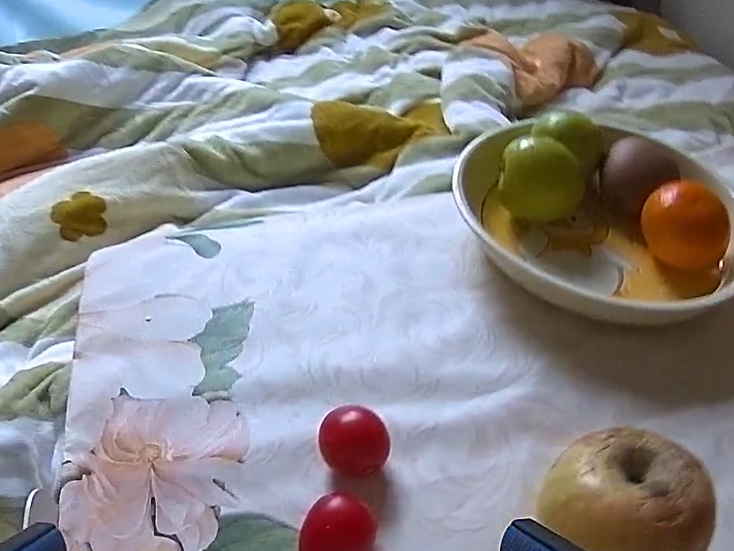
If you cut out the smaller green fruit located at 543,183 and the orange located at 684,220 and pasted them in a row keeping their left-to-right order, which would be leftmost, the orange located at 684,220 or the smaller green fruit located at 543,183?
the smaller green fruit
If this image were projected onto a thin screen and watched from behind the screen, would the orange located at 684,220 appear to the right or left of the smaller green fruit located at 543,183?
left
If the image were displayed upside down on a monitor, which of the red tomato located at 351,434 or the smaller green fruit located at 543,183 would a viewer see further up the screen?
the red tomato
